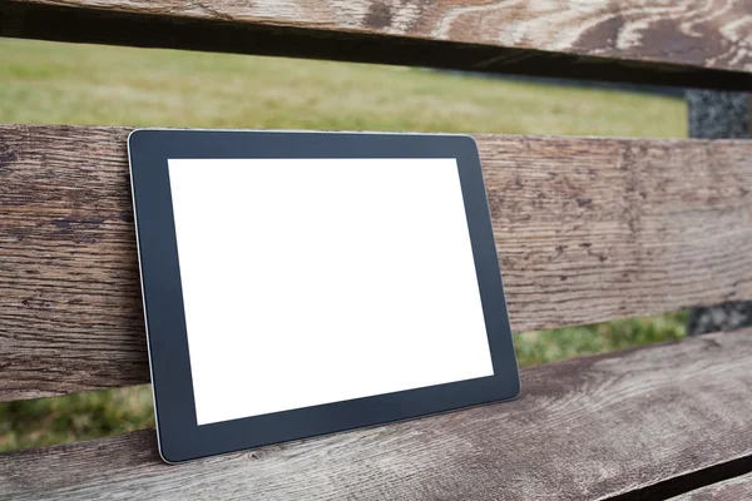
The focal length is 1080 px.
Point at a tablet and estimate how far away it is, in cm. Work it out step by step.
Position in the image: (312, 283)
Edge pixels: (143, 276), (500, 291)
Size in the image = sqrt((500 - 143)^2 + (291 - 276)^2) = 357 px
Real size: about 22.0 cm
Depth = focal length * real size / size in the image = 1080 * 22.0 / 357 = 66.6 cm
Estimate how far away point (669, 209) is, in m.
0.870
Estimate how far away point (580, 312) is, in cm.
82.6
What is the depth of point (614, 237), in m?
0.843
